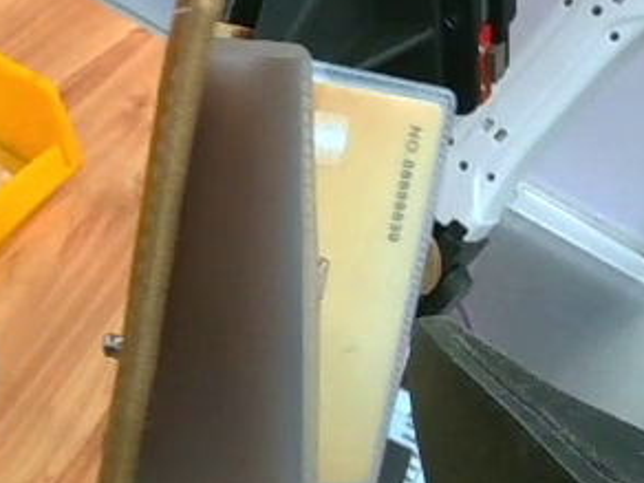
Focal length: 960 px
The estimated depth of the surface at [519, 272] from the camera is 89 cm.
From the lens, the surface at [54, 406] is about 59 cm away.
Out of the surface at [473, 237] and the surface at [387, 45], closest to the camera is the surface at [387, 45].
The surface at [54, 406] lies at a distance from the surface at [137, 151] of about 26 cm.
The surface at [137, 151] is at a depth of 78 cm.
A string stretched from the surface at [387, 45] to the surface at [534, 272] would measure 70 cm.
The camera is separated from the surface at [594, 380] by 83 cm.
